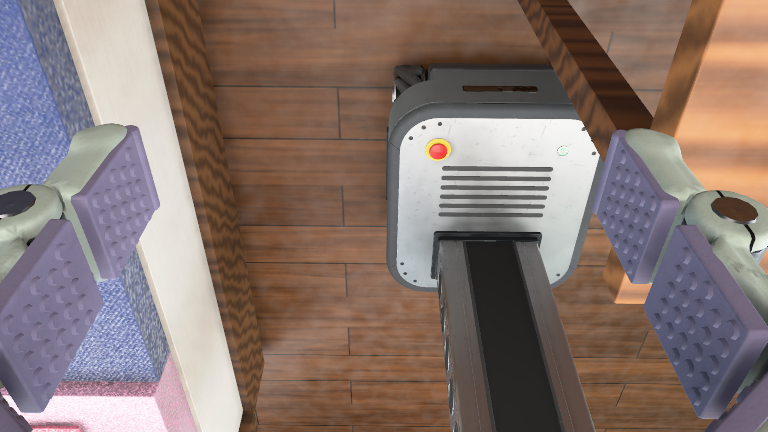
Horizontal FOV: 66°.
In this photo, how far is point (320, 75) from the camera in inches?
49.65

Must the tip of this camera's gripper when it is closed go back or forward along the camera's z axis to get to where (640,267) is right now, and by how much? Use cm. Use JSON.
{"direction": "back", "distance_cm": 1.9}

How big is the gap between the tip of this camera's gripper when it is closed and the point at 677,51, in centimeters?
37.8

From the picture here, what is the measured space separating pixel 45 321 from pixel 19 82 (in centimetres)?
70.8

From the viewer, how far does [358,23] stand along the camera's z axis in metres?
1.191

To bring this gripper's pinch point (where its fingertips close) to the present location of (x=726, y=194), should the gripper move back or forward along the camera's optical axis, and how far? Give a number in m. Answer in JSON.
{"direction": "back", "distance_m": 0.029}

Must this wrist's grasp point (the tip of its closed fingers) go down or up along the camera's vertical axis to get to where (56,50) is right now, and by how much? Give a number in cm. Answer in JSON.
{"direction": "up", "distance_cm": 18.5}

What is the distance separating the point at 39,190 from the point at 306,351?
5.838 feet

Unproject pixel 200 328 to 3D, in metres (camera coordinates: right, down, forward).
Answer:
(-0.384, 0.235, 1.227)

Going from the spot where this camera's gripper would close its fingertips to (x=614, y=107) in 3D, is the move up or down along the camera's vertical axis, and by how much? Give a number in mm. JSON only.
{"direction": "up", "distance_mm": 112}

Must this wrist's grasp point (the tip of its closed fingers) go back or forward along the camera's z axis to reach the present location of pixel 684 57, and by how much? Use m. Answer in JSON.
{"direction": "forward", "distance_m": 0.280}

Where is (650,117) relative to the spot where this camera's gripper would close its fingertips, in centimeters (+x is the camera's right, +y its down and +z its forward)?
(29.7, -9.7, 51.1)

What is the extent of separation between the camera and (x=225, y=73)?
1.260 meters

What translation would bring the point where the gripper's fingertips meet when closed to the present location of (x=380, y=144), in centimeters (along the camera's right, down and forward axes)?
(-0.6, -15.5, 122.7)

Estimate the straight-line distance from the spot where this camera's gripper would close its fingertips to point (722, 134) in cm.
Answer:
38.8

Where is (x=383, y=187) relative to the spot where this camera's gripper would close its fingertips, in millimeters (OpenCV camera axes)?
(1, -58, 1302)

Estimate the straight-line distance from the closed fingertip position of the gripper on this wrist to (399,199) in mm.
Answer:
1016

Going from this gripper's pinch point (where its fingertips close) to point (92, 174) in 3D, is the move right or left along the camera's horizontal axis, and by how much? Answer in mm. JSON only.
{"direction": "left", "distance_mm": 56}

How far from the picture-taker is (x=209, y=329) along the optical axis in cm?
129.1

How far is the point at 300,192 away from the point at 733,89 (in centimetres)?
113.6
